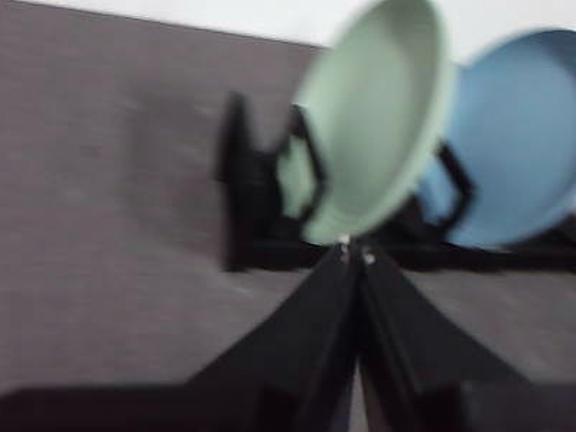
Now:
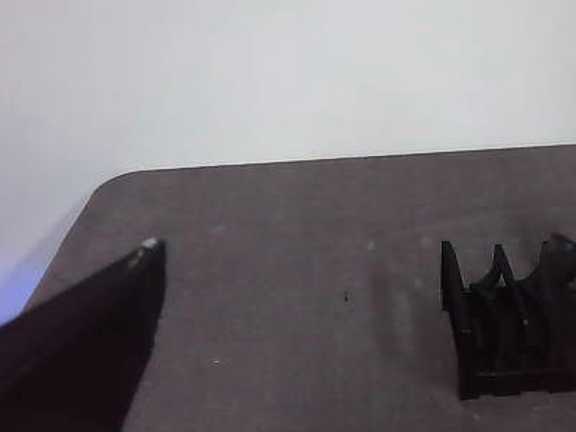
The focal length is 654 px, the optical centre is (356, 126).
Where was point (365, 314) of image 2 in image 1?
[113, 173]
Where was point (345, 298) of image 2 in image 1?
[88, 153]
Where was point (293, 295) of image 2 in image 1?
[13, 141]
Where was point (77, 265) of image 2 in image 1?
out of view
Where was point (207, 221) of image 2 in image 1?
out of view
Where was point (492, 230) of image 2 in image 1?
[279, 110]
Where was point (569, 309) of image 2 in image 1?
on the gripper
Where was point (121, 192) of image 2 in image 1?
out of view
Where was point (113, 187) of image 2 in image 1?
out of view
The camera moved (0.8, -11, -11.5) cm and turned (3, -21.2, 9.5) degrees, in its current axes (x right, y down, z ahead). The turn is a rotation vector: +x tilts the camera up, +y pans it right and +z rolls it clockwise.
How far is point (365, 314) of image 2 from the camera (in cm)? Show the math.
Match in image 1: (113, 173)
Lens distortion: small
With the camera's turn undone = (113, 173) rotated by (-3, 21.2, -9.5) degrees = (377, 222)
Shift in y = 222 − 314 = -92 px
Pixels from centre = 222 − 126 = 96 px
Depth = (focal length × move down − pixels from centre × move ahead) / shift = (654 × (-11) − 96 × (-11.5)) / (-92) = (-7194 − (-1104)) / (-92) = -6090 / (-92) = 66.2 cm
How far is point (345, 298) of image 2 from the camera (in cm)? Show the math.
Match in image 1: (88, 153)
Lens distortion: small
With the camera's turn undone = (88, 153) rotated by (-3, 21.2, -9.5) degrees = (352, 206)
Shift in y = 206 − 298 = -92 px
Pixels from centre = 206 − 126 = 80 px
Depth = (focal length × move down − pixels from centre × move ahead) / shift = (654 × (-11) − 80 × (-11.5)) / (-92) = (-7194 − (-920)) / (-92) = -6274 / (-92) = 68.2 cm
